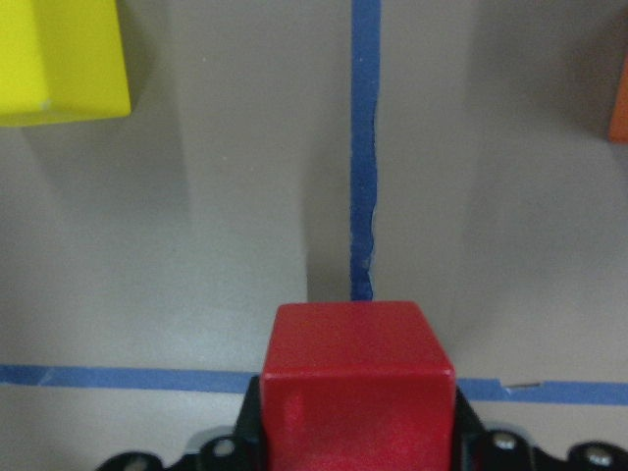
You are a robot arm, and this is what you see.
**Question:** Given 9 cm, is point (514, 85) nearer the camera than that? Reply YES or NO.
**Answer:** NO

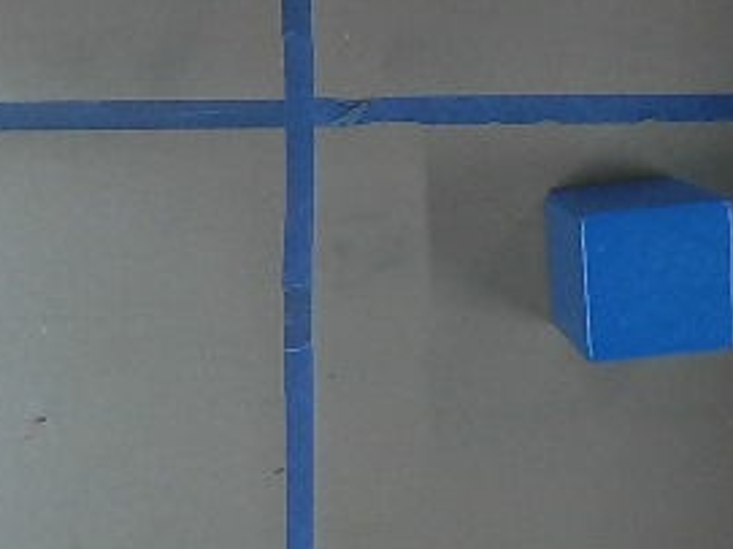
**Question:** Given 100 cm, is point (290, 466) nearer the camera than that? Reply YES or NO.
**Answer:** YES

